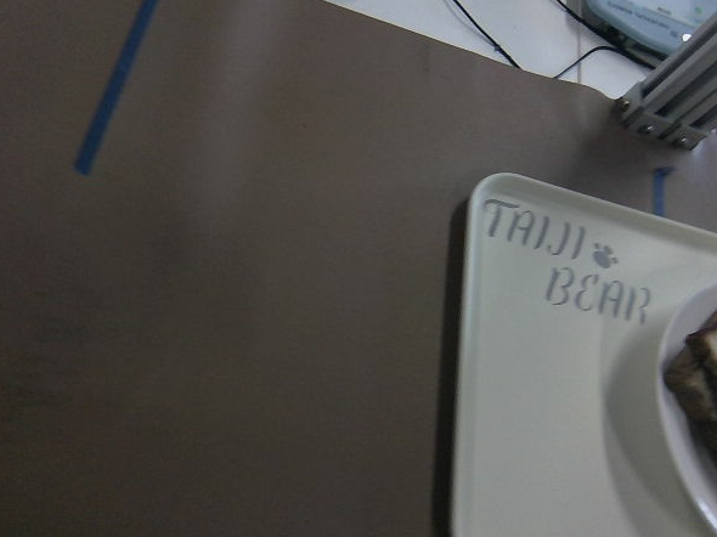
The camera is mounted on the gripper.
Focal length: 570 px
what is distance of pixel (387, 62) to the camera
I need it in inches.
Approx. 16.8 inches
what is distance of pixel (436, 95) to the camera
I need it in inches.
Approx. 16.8 inches
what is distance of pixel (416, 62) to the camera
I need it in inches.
Approx. 17.1 inches
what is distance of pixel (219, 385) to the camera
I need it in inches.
Approx. 12.2 inches
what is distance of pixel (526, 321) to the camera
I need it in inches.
Approx. 14.7 inches
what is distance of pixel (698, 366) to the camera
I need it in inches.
Approx. 13.3 inches
